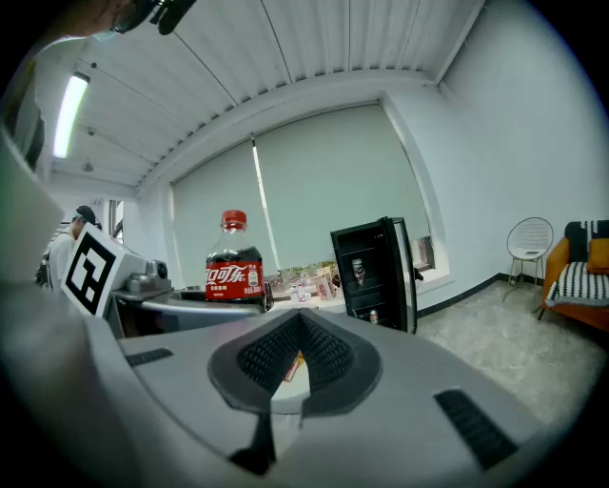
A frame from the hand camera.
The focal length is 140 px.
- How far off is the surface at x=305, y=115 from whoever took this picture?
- 1.50 m
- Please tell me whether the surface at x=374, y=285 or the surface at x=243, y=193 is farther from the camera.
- the surface at x=243, y=193
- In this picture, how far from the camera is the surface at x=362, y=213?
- 1.44 m
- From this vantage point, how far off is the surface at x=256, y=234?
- 1.64 m
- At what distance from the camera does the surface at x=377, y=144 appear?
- 1.39 m
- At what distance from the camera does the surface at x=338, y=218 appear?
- 1.48 m
